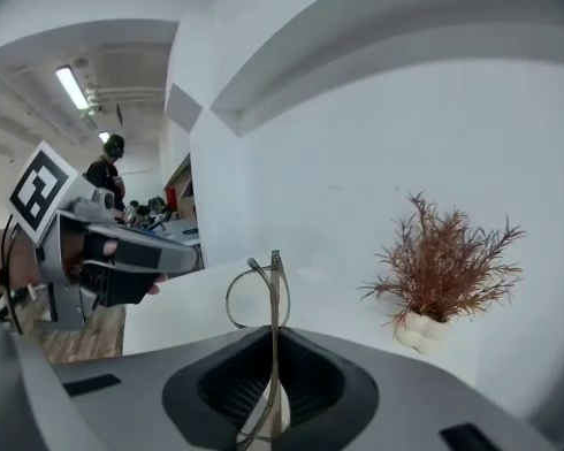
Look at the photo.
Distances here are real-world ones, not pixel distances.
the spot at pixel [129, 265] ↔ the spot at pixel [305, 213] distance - 0.540 metres.
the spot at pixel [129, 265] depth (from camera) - 0.116 metres.
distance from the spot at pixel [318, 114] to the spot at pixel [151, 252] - 0.570 metres.
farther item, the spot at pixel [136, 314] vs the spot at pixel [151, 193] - The spot at pixel [151, 193].
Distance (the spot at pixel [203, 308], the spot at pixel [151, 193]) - 5.860 metres.
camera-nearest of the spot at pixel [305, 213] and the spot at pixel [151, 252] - The spot at pixel [151, 252].
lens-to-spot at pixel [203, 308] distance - 0.412 metres.
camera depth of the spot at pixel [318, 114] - 0.497 metres.
